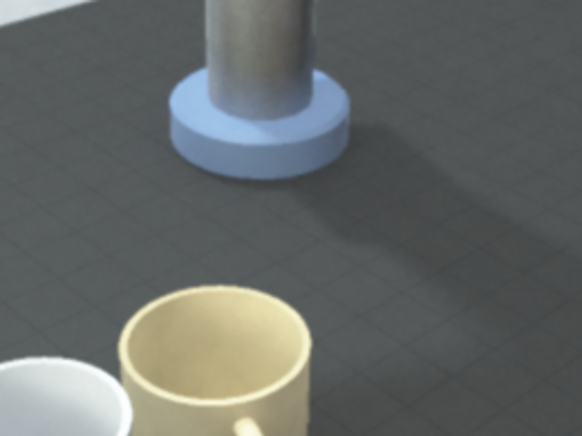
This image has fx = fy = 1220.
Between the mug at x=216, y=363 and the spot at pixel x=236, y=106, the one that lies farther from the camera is the spot at pixel x=236, y=106.
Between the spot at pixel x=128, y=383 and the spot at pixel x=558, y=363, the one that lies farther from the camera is the spot at pixel x=558, y=363.
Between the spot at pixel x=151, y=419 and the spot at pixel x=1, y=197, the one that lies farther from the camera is the spot at pixel x=1, y=197.
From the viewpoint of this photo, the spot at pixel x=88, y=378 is 21.4 in away.
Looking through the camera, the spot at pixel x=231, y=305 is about 24.3 in away.
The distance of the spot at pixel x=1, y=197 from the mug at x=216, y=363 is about 10.3 in.
